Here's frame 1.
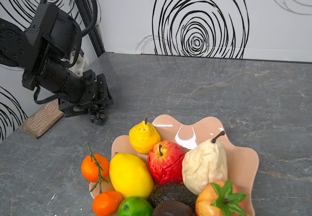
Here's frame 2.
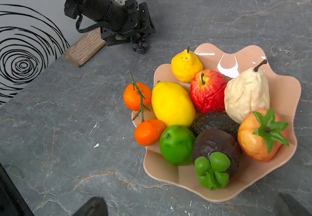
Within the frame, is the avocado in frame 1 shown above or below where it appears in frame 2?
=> below
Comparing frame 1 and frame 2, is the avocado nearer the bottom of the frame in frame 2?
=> no
